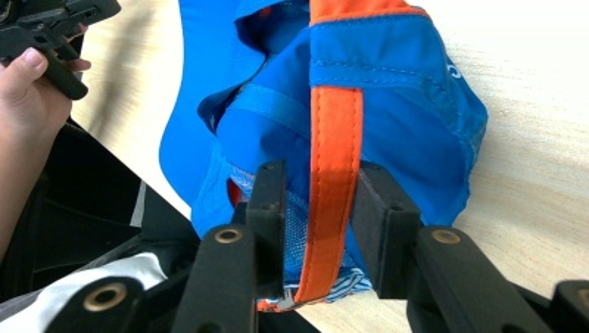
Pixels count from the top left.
What's the camera's distance to the orange strip at x=336, y=143 in m? Number only.
Answer:
0.089
Which of these two is further from the camera: the spot at pixel x=44, y=192, the spot at pixel x=551, y=97?
Answer:
spot at pixel x=44, y=192
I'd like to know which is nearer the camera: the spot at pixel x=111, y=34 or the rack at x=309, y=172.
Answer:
No rack in view.
Could you estimate how far the spot at pixel x=150, y=53 is from the camera in m? Number only.
Answer:
0.342
